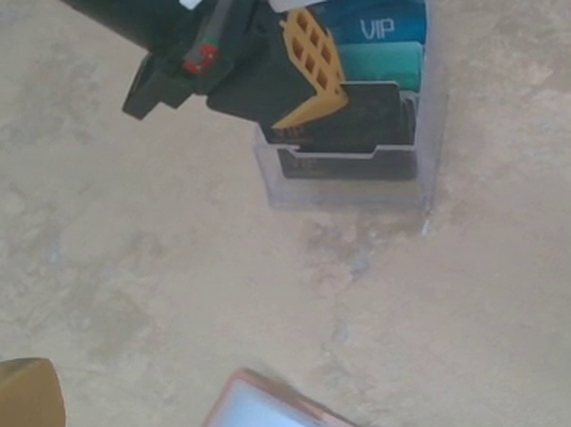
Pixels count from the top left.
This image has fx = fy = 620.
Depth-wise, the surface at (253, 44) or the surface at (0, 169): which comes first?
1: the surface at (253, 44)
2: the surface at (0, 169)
1
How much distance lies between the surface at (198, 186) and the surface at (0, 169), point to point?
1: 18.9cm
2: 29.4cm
1
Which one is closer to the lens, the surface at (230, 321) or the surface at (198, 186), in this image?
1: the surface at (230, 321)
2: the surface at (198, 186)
1
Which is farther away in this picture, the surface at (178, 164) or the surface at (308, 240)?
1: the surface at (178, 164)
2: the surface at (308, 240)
1
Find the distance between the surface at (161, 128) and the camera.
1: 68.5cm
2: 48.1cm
2
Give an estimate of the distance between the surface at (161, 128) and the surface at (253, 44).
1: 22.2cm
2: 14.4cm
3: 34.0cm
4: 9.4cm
1
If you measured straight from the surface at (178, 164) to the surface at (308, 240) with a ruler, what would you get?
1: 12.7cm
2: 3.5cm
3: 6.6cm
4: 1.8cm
1
